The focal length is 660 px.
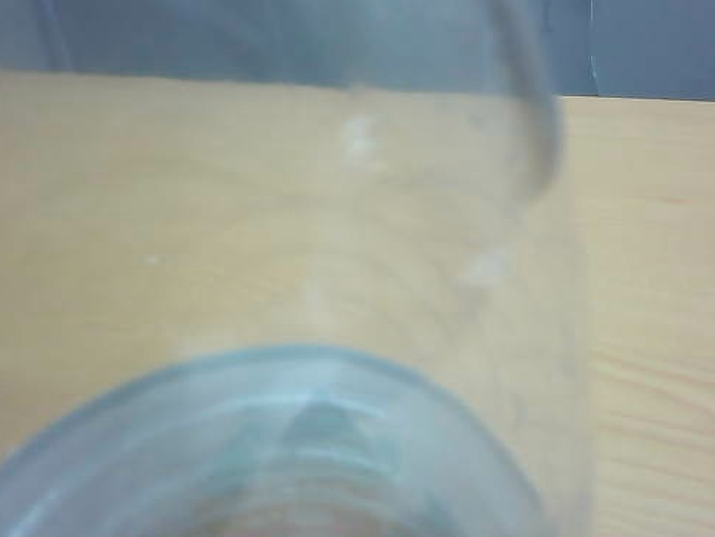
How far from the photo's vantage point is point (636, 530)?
0.687 feet

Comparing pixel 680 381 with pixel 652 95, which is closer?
pixel 680 381

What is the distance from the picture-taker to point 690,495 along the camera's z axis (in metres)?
0.22

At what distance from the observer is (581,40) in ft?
5.36

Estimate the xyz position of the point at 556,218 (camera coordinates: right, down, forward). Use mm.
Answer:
(115, -29, 391)

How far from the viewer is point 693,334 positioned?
0.946ft

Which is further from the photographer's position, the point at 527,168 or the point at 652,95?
the point at 652,95

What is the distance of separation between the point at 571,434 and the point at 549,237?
15.1 centimetres

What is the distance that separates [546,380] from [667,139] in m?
0.28

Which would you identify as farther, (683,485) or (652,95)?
(652,95)

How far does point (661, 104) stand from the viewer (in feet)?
1.76

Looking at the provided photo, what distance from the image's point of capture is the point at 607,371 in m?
0.27

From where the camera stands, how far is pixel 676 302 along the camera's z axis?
0.31 metres

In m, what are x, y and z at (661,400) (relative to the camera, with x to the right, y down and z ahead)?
(0.115, 0.050, 0.257)

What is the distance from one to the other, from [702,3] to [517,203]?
1362mm

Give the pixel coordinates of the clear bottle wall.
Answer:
[291,410]

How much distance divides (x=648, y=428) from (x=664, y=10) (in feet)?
5.05

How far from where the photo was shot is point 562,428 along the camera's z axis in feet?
0.82
